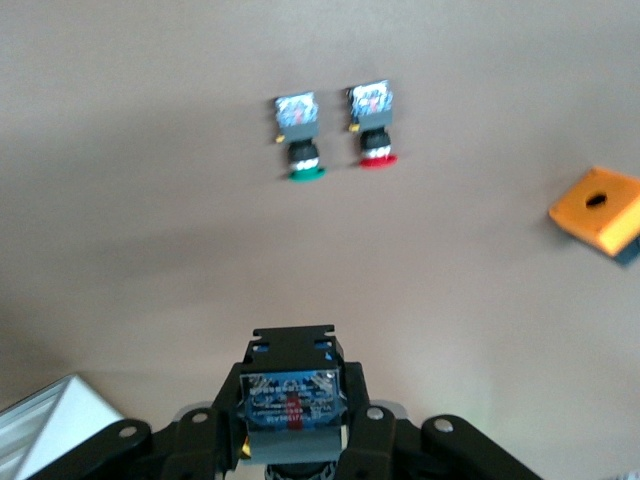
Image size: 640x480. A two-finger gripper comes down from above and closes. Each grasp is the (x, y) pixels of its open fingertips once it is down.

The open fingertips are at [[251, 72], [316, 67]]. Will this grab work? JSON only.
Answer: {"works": false, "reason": "misses"}

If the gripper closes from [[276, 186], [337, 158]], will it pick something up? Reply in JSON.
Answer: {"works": true}

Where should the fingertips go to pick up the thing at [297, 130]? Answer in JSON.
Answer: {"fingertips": [[265, 141], [325, 130]]}

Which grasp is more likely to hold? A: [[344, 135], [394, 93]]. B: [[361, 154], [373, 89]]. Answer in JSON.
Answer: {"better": "A", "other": "too_narrow"}

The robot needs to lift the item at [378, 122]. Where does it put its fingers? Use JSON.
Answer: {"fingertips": [[337, 130], [396, 118]]}

